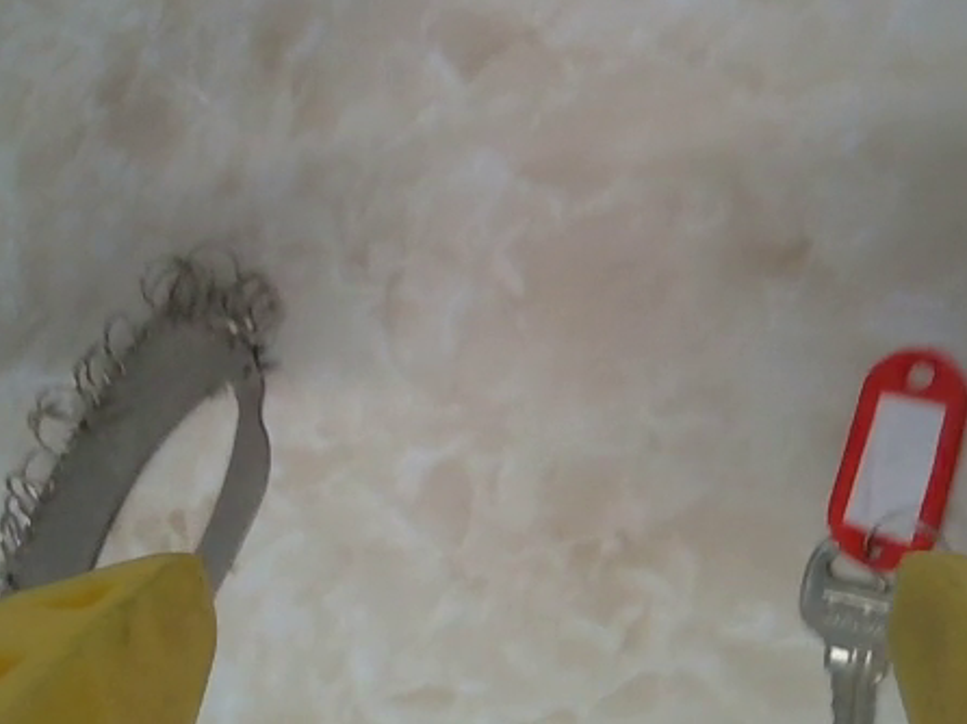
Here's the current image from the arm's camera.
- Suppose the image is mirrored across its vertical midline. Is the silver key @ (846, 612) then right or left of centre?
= left
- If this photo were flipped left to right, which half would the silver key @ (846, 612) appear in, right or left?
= left
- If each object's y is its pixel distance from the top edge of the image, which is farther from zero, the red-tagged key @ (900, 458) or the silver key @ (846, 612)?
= the silver key
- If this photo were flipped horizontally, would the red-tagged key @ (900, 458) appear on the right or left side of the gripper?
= left
